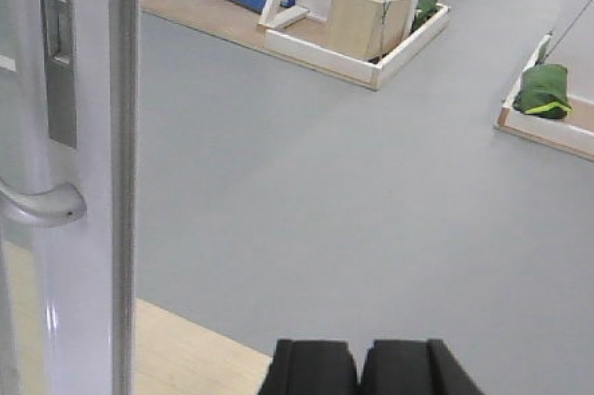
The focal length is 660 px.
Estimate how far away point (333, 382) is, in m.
0.095
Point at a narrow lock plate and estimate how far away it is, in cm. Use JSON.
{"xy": [61, 22], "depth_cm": 44.2}
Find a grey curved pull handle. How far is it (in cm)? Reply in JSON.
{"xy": [55, 206], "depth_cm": 51.6}
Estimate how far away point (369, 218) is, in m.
1.957
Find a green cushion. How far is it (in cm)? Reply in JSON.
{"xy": [541, 98], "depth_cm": 259.9}
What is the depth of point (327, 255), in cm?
177.7
